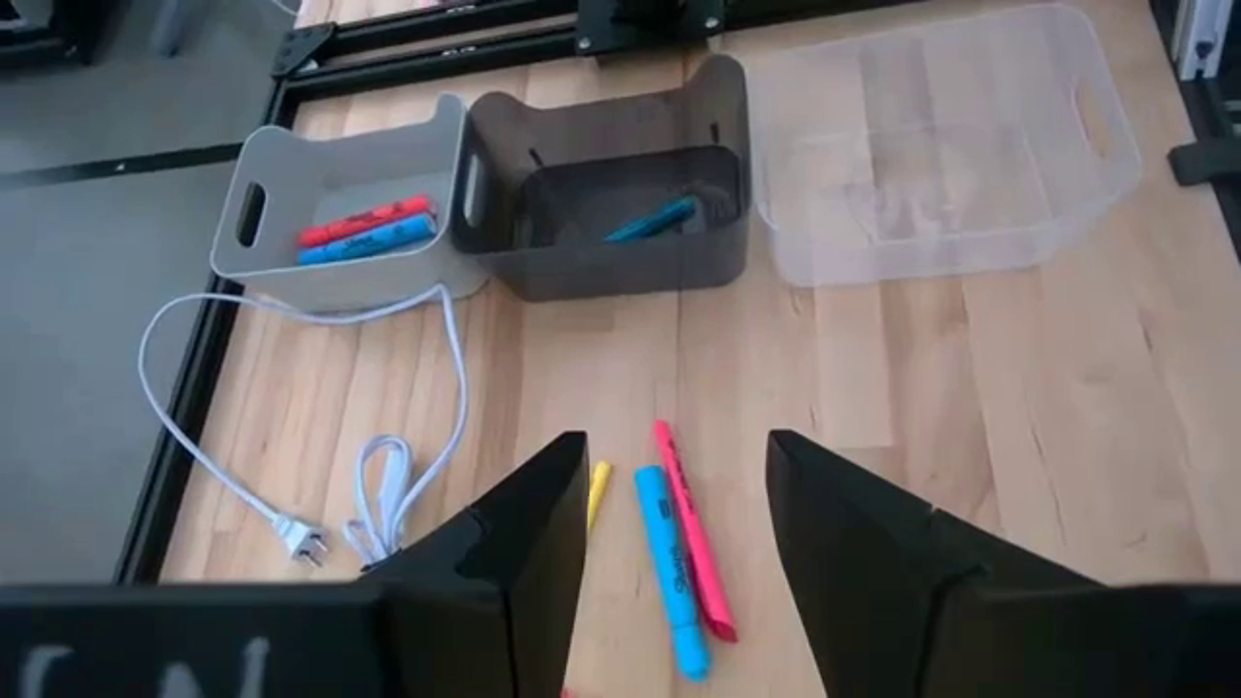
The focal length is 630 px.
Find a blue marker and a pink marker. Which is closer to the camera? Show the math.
Blue marker: pixel (412, 229), depth ≈ 50.6 cm
Pink marker: pixel (718, 613), depth ≈ 35.3 cm
Compare the depths: 35.3 < 50.6
Closer: pink marker
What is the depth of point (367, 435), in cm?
46.5
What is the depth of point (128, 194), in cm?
200.7
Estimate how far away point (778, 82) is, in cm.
49.2
